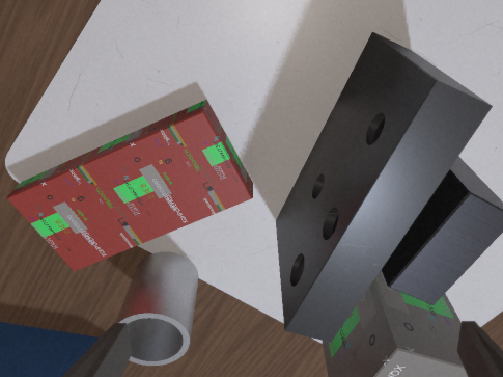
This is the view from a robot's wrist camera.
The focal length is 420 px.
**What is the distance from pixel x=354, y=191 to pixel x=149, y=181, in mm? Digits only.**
125

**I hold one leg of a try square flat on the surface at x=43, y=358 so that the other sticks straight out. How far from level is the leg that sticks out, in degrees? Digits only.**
0

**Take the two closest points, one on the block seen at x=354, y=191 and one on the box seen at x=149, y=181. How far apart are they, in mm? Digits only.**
25

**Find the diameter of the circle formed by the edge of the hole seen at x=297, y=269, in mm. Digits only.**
17

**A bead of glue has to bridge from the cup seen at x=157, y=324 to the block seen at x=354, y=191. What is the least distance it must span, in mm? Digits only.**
67

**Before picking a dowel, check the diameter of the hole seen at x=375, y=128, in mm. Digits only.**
16

